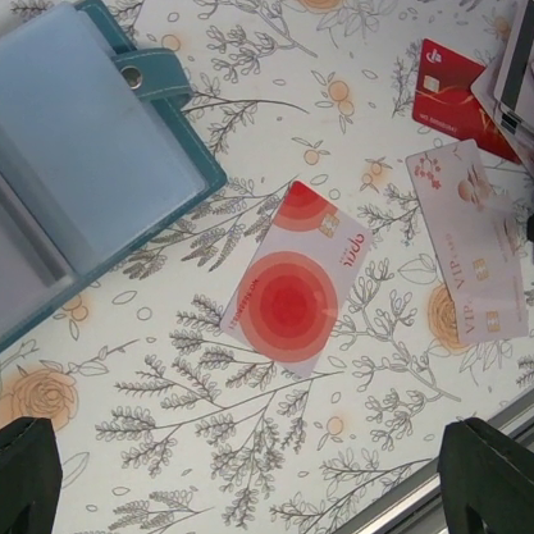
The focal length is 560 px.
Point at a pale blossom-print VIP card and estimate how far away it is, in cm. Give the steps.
Location: (468, 210)
Endpoints: (447, 146), (506, 337)
Span in the image = √((506 − 447)² + (337 − 146)²) = 200 px
Physical span ≈ 11.7 cm
Distance = focal length × physical span / span in the image = 560 × 11.7 / 200 = 32.8 cm
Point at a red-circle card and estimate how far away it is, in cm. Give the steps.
Location: (297, 279)
Endpoints: (262, 354), (336, 206)
Span in the image = √((336 − 262)² + (354 − 206)²) = 165 px
Physical span ≈ 8.5 cm
Distance = focal length × physical span / span in the image = 560 × 8.5 / 165 = 28.8 cm
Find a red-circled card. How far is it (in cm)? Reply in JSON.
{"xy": [448, 110], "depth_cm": 32.6}
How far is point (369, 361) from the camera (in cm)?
28.6
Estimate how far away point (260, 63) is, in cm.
28.4
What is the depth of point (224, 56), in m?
0.28
